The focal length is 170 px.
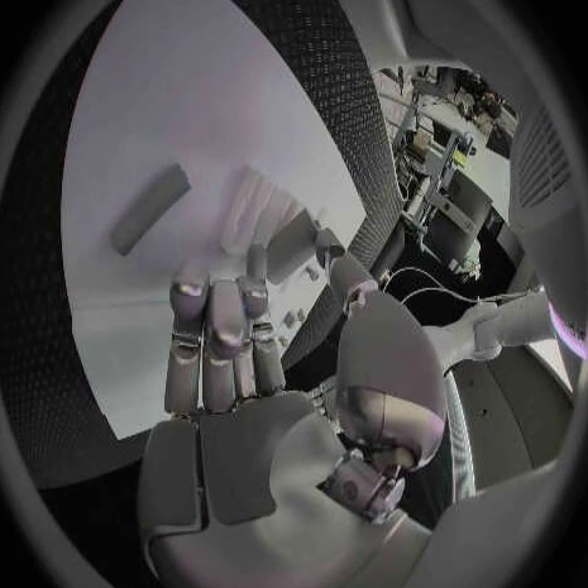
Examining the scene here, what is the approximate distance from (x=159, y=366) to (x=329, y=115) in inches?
10.40

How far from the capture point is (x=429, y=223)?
986mm

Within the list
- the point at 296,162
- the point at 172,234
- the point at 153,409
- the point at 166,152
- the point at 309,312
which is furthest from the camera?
the point at 309,312

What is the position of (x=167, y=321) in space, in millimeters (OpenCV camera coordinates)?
(-111, 20, 124)

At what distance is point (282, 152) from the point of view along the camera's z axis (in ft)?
0.384

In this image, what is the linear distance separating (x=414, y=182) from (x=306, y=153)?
181.2cm

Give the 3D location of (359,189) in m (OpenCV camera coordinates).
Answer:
(0.107, -0.135, 0.244)

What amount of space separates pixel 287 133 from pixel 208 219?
80 millimetres

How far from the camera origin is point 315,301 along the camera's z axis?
14.54 inches

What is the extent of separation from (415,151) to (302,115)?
135.3 cm

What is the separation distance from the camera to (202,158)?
81 mm

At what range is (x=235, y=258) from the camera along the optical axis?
5.74 inches

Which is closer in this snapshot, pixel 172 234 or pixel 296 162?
pixel 172 234

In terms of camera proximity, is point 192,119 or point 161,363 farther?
point 161,363

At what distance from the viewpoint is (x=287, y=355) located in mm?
476

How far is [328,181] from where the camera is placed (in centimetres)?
17.5

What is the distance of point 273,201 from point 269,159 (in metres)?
0.027

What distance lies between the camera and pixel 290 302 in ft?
0.897

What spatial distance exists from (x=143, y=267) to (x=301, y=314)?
25.4 cm

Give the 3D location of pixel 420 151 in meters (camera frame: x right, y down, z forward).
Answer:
(0.913, -0.815, 0.862)

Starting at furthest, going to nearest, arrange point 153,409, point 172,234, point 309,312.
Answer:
point 309,312, point 153,409, point 172,234

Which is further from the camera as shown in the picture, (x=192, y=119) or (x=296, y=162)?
(x=296, y=162)

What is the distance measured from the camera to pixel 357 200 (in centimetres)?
24.9
